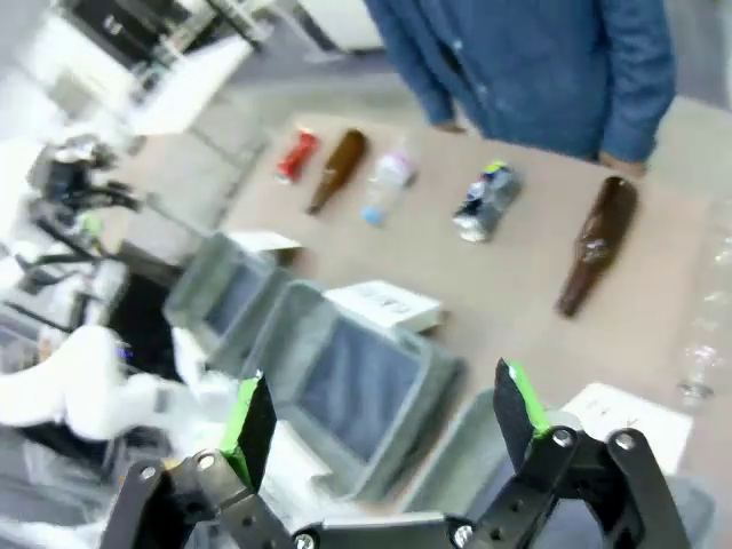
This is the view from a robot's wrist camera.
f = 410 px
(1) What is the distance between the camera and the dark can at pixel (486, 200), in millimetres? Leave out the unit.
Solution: 563
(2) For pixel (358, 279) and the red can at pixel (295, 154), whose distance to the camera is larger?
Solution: red can at pixel (295, 154)
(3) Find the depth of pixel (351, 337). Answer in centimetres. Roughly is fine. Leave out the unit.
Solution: 65
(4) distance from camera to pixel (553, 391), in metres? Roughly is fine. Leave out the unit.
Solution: 0.45
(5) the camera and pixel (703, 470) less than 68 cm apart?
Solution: yep
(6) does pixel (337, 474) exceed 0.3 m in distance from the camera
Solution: yep
